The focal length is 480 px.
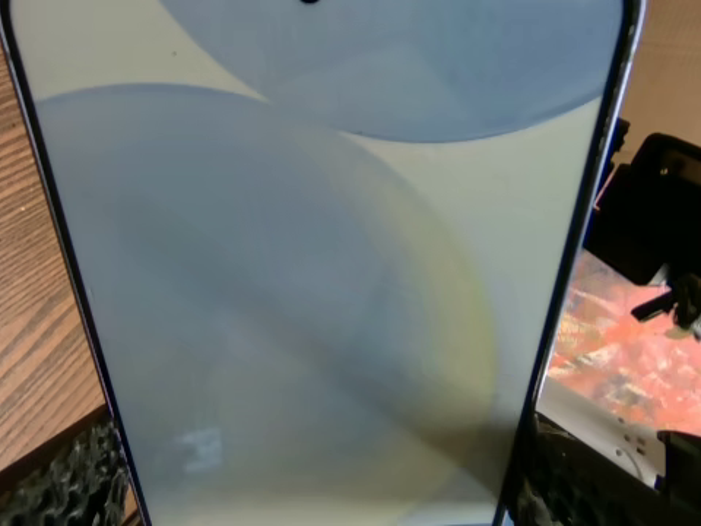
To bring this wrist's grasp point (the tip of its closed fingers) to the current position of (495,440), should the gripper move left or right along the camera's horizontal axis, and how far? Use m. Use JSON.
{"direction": "right", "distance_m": 0.031}

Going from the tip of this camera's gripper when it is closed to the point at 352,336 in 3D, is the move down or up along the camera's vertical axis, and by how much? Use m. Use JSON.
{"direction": "up", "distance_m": 0.022}

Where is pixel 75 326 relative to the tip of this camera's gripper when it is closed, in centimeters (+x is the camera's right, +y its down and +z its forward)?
(-13.8, -0.1, 14.4)

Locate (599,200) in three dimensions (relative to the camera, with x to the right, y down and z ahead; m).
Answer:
(0.136, -0.034, 0.266)

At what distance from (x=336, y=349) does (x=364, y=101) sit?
0.039 m

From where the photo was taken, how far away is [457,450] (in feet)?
0.278

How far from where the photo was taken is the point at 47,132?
61 millimetres

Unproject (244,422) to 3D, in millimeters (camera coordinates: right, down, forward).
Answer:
(-19, 29, 84)

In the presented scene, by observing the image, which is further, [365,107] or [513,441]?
[513,441]

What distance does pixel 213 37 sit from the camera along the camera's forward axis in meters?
0.057

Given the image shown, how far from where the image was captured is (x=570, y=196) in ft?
0.212

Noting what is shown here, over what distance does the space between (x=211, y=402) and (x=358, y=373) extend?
27 millimetres

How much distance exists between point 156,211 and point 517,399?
64 millimetres

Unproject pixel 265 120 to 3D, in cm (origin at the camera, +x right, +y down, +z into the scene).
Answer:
(-1.1, -1.9, 6.1)

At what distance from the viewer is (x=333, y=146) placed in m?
0.063

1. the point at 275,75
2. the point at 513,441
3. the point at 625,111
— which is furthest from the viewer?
the point at 625,111

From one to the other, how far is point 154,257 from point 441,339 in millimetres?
46

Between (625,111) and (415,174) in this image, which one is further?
(625,111)

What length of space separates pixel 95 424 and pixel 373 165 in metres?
0.064

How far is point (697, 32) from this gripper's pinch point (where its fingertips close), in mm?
848

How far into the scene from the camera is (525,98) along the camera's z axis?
5.9 centimetres

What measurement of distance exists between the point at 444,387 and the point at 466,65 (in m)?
0.049

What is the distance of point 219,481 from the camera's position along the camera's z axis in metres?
0.090

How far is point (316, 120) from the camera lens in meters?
0.061

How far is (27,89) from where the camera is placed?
0.058m

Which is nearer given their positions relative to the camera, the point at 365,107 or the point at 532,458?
the point at 365,107

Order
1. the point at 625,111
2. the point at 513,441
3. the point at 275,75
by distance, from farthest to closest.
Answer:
the point at 625,111
the point at 513,441
the point at 275,75
